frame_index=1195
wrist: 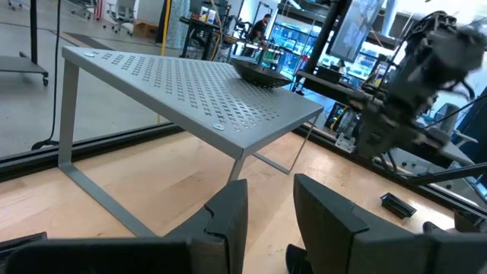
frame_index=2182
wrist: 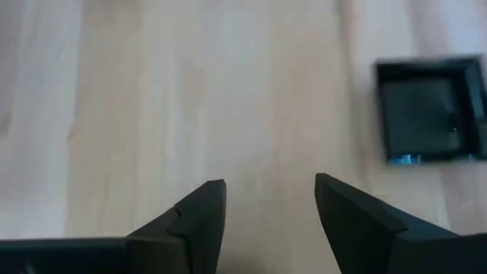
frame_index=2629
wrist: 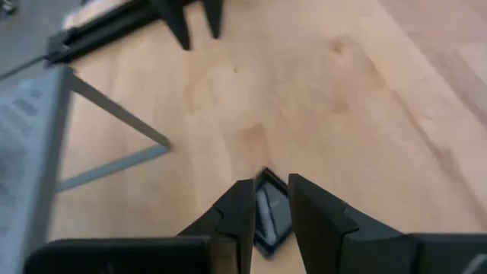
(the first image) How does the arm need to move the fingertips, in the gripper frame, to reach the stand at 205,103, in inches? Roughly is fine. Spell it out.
Two inches to the left, then zero inches up, then six inches forward.
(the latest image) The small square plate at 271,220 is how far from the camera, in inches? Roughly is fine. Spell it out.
Nine inches.
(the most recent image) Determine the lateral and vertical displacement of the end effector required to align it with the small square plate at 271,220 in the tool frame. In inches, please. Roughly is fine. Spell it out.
One inch to the right, then four inches down.
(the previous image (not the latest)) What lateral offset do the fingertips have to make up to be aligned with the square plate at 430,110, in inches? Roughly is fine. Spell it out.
Four inches to the right.
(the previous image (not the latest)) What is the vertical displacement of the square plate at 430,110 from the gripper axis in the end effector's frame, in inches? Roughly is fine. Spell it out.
One inch up.
